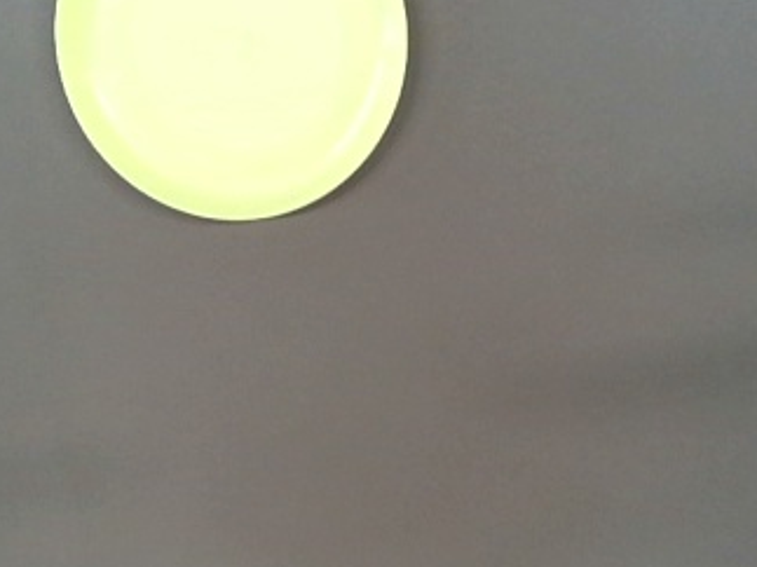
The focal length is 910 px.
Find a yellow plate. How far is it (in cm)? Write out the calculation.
Position in the image: (228, 8)
Edges: (55, 35), (406, 35)
Size in pixels = 406 - 55 = 351 px
True size ≈ 18.5 cm
Distance from the camera = focal length * true size / size in pixels = 910 * 18.5 / 351 = 48.0 cm
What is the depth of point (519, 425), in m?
0.556
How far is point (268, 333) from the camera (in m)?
0.539
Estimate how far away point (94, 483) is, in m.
0.570
